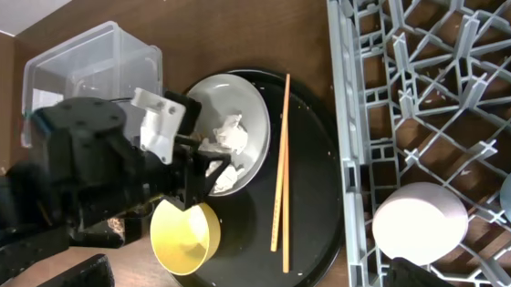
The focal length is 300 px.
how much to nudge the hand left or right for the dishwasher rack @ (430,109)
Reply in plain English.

It comes to 19.6 centimeters to the right.

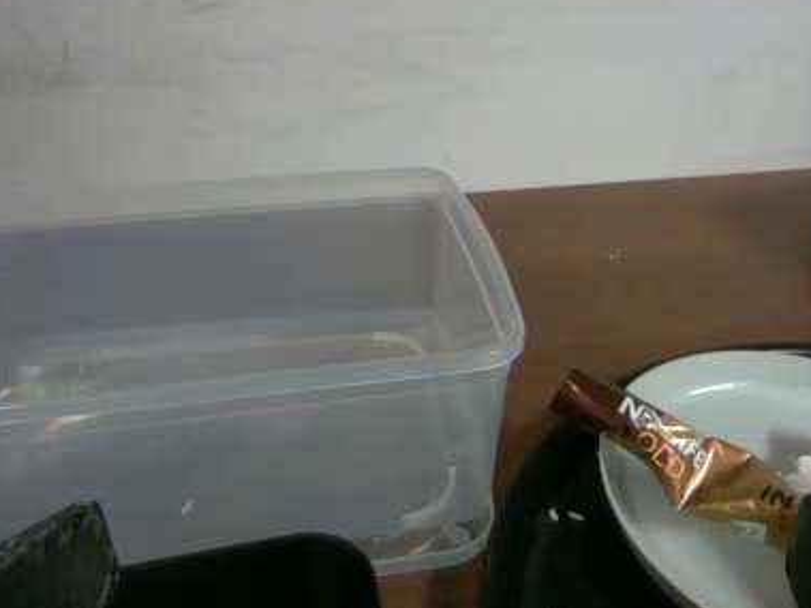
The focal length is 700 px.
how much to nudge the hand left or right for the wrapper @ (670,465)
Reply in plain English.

It comes to 9.0 centimeters to the right.

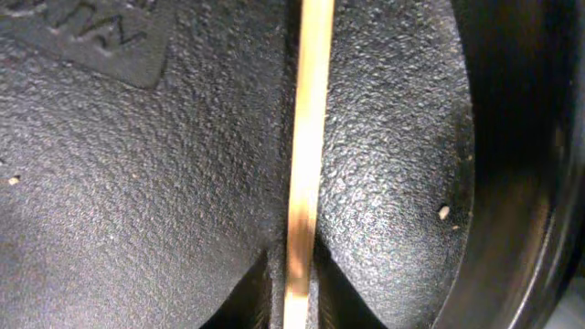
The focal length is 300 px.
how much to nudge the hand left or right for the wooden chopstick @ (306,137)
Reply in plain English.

It comes to 0.4 centimeters to the right.

